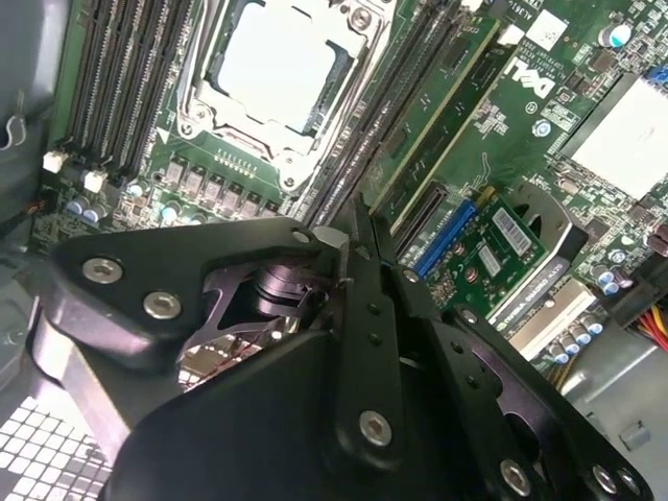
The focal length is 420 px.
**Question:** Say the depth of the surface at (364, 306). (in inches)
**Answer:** Around 3.8 in.

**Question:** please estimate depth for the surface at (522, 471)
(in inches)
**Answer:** I'd say 2.7 in.

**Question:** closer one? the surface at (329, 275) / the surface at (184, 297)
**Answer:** The surface at (184, 297).

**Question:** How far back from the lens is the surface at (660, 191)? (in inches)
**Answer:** 8.1 in from the camera.

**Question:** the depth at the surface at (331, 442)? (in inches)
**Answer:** That's 2.5 in.

